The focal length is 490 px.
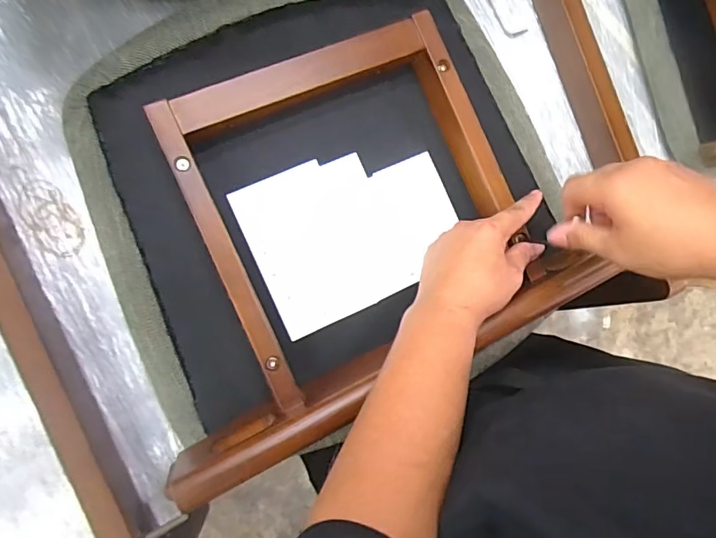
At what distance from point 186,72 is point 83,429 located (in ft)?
1.127

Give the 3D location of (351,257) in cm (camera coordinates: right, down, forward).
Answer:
(-0.7, -1.3, 50.6)

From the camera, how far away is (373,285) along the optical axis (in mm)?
504

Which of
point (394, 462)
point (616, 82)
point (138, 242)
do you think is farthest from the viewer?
point (616, 82)

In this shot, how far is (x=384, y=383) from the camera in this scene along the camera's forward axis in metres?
0.373

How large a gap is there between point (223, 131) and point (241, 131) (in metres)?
0.017

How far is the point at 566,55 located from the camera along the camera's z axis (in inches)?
23.37

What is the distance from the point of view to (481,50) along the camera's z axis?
545 millimetres

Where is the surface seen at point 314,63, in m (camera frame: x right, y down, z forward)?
(-0.043, -0.204, 0.473)

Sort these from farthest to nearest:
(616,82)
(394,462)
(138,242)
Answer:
(616,82)
(138,242)
(394,462)

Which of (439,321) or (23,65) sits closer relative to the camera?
(439,321)

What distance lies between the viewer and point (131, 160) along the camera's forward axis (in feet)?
1.534

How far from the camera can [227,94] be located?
45.1 centimetres

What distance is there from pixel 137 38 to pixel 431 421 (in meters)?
0.433

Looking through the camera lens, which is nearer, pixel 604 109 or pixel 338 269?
pixel 338 269

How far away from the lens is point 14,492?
49.1 centimetres

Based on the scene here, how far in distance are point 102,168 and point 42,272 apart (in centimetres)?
11.6

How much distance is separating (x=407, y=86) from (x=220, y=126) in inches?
7.60

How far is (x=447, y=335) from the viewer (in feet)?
1.294

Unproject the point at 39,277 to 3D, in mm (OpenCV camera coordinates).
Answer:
(-300, 7, 472)

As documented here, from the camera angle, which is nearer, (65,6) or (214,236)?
(214,236)

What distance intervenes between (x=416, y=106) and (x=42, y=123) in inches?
14.73

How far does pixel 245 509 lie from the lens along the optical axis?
51.55 inches
